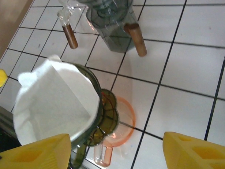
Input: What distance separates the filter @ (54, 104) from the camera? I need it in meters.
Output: 0.195 meters.
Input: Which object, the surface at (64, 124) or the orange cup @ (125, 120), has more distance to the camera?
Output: The orange cup @ (125, 120).
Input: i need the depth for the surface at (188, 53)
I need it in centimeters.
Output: 29.4 centimeters.
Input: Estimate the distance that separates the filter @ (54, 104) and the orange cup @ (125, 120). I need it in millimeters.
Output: 154 millimeters.
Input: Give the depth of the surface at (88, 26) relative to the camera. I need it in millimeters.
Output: 434 millimeters.
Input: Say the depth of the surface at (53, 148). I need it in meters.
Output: 0.071 meters.
